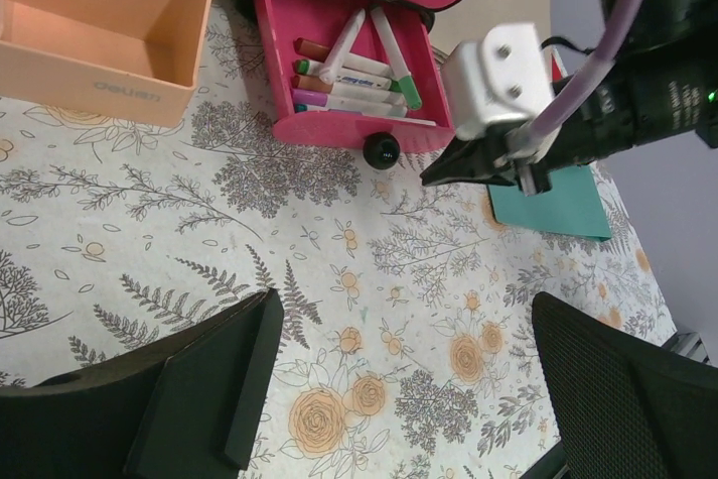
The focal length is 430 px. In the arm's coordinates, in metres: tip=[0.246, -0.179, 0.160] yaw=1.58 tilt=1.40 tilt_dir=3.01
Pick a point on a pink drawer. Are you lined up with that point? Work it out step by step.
Pink drawer: pixel (333, 131)
Where the gripper would land if lowered vertically: (244, 364)
Offset right in the image ≈ 0.025 m
Offset up in the image ≈ 0.168 m
Image right, in the arm's axes = (cos(yaw), sin(yaw)) = (cos(1.58), sin(1.58)) = (-0.009, 1.000)
Image up, in the arm's axes = (-sin(yaw), cos(yaw)) = (-1.000, -0.009)
Move = offset right × image right + offset up × image up = 0.025 × (-0.009, 1.000) + 0.168 × (-1.000, -0.009) = (-0.168, 0.023) m
Goal = tip + move = (0.246, -0.179) + (-0.168, 0.023) = (0.078, -0.156) m
Length of the move = √((-0.168)² + 0.023²) = 0.170 m
Lined up (within 0.02 m)? 0.170 ≥ 0.02, so no
